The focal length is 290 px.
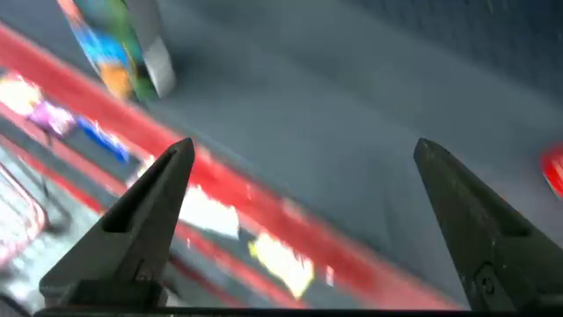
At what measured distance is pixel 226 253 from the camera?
598mm

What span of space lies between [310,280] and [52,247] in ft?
3.10

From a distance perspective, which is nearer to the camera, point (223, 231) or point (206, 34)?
point (206, 34)

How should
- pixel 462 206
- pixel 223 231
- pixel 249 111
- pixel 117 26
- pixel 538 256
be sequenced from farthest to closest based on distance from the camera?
pixel 223 231
pixel 249 111
pixel 117 26
pixel 462 206
pixel 538 256

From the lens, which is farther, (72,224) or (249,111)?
(72,224)

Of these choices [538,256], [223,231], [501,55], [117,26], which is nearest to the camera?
[538,256]

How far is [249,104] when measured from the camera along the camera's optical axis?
0.872 feet

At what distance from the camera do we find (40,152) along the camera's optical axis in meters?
1.02

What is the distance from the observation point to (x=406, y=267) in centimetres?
21.3

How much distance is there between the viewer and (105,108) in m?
0.24

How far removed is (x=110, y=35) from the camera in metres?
0.20

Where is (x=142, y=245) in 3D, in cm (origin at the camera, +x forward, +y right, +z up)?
(7.9, -3.8, -2.4)

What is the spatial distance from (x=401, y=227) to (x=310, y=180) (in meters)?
0.08

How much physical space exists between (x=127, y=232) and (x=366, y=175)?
0.21 metres

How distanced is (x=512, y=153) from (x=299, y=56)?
23.6 cm

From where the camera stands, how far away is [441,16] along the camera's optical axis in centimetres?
33.9

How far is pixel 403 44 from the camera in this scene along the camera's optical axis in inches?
13.86

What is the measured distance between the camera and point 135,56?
0.725 ft

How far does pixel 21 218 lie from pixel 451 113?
1313mm

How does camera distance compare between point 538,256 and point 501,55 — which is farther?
point 501,55

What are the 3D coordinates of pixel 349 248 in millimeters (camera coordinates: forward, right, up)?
(215, 50, -67)

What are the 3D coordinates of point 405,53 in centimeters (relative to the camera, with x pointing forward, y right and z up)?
(34.4, 14.6, 12.4)
